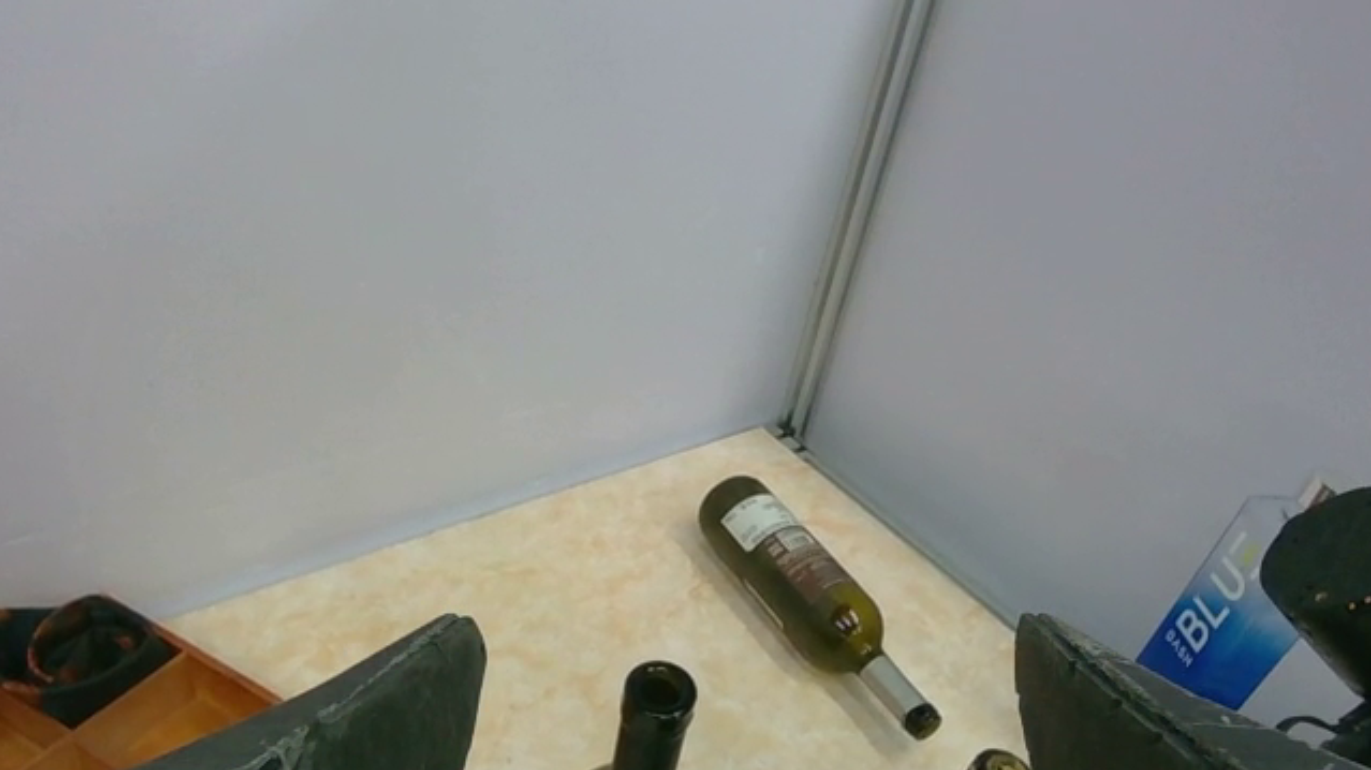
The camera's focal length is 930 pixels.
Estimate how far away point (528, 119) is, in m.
0.677
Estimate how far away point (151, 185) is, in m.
0.541
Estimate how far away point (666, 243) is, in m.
0.838
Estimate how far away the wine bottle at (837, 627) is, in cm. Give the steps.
Actual span ≈ 29.2 cm
Endpoints: (709, 493), (935, 729)
Span in the image = √((935 − 709)² + (729 − 493)²) = 327 px
Distance from the camera = focal length × actual span ÷ span in the image = 930 × 29.2 ÷ 327 = 83.0 cm
